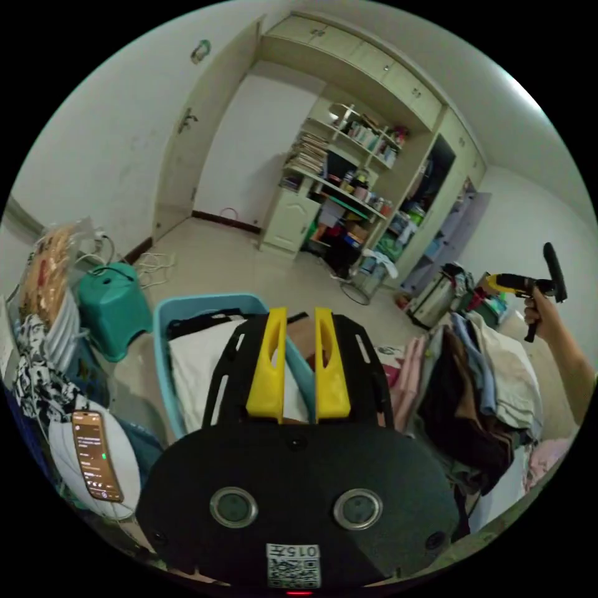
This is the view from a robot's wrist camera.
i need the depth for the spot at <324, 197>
approx. 201.0 centimetres
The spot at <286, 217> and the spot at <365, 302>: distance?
approx. 153.6 centimetres
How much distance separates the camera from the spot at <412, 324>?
approx. 239.6 centimetres
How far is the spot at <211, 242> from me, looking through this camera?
approx. 204.8 centimetres
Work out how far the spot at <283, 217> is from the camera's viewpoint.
approx. 201.1 centimetres
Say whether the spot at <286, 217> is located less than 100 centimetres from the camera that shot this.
no
